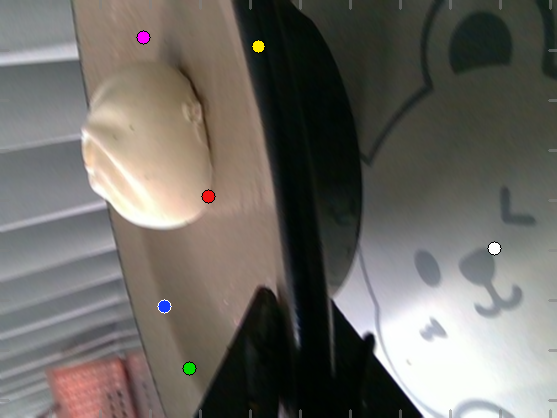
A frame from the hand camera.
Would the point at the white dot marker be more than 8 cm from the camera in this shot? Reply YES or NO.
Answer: YES
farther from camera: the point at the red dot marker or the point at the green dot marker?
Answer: the point at the green dot marker
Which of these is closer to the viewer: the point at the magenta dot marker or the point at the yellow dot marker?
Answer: the point at the yellow dot marker
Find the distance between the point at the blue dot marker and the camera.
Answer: approx. 23.0 cm
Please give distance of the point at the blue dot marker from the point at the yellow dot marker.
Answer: approx. 19.0 cm
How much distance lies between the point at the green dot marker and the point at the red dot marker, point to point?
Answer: approx. 8.3 cm
